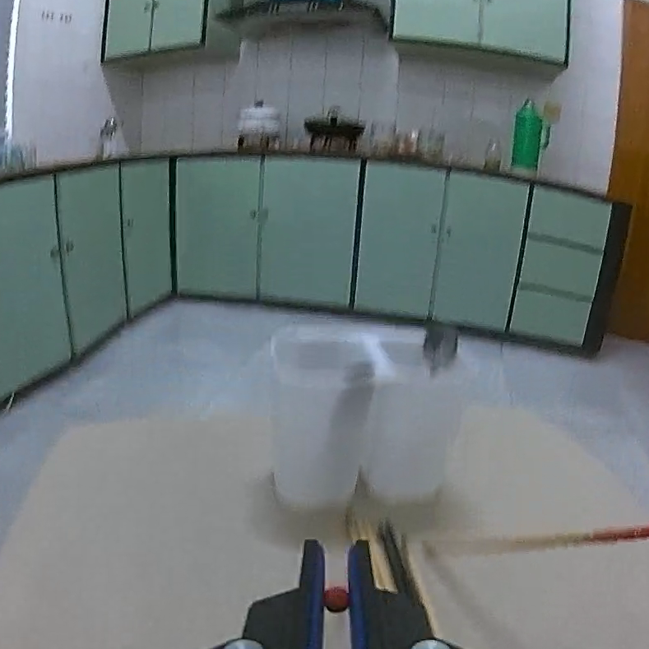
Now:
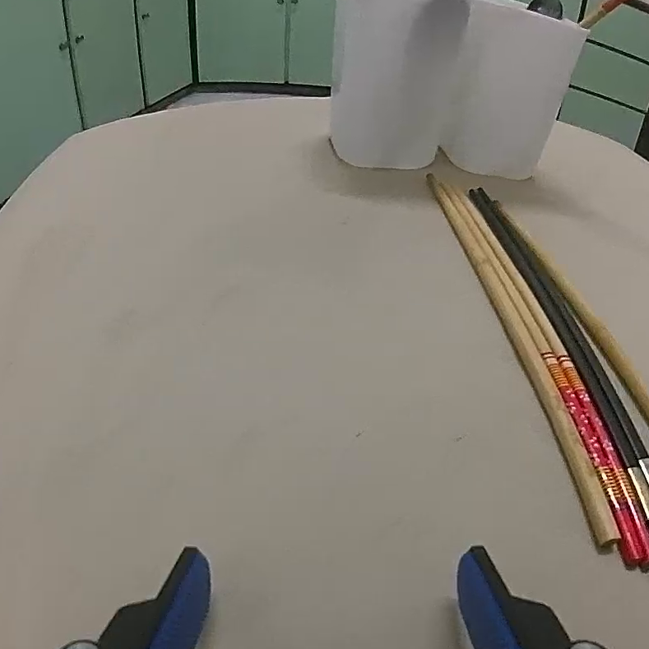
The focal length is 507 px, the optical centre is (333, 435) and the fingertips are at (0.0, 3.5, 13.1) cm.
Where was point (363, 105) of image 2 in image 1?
[298, 461]
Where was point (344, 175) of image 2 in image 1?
[277, 521]
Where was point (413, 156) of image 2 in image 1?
[338, 490]
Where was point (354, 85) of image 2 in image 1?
[292, 447]
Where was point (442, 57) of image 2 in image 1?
[355, 426]
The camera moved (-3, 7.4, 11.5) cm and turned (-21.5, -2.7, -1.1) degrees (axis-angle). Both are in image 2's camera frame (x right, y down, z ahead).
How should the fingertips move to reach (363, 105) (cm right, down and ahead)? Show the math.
In image 1: (298, 461)
Lens distortion: too large to triangulate
Depth ≈ 24.9 cm
Right of the camera ≈ 1.7 cm
Down from the camera ≈ -19.2 cm
Offset = (right, down, depth) - fingertips = (1.7, -19.2, 24.9) - (0.0, 3.5, 13.1) = (1.7, -22.7, 11.8) cm
Between the fingers? no
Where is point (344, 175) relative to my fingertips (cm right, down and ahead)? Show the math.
In image 1: (277, 521)
Lens distortion: too large to triangulate
Depth ≈ 27.6 cm
Right of the camera ≈ 0.6 cm
Down from the camera ≈ -15.6 cm
Offset = (right, down, depth) - fingertips = (0.6, -15.6, 27.6) - (0.0, 3.5, 13.1) = (0.6, -19.1, 14.5) cm
Between the fingers? no
